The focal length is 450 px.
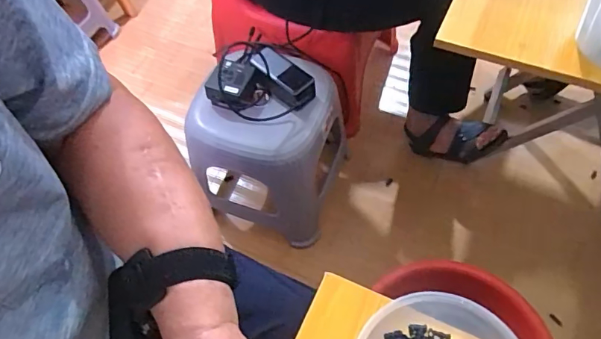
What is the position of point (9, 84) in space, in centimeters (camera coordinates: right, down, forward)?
(-16.5, -4.8, 25.6)

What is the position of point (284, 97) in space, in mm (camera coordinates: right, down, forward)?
(-30, -136, 854)

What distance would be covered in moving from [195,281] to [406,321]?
0.232 meters

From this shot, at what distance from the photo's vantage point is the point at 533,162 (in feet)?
3.693

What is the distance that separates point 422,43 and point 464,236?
43.8 cm

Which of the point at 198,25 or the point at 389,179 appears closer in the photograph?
the point at 389,179

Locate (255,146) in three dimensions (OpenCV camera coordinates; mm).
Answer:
(-84, -42, 845)

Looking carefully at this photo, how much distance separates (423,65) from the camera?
0.979 m

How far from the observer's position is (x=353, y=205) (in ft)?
3.589

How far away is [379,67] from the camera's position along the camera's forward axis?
1.346m

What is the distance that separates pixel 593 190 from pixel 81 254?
1157 millimetres

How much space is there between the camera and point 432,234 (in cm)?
104.2

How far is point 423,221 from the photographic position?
1060 millimetres

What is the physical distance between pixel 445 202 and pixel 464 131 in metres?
0.173

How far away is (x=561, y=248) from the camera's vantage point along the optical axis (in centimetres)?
100.6

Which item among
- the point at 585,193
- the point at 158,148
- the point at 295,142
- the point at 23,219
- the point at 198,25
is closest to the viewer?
the point at 23,219

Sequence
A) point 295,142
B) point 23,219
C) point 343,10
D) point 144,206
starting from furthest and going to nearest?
point 343,10 > point 295,142 > point 144,206 > point 23,219

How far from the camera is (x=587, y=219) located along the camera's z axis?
104.7 cm

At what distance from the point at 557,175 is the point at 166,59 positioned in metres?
1.168

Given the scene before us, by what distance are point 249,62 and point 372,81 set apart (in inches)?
20.98

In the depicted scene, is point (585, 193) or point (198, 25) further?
point (198, 25)

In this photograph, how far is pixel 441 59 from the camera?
3.149 ft
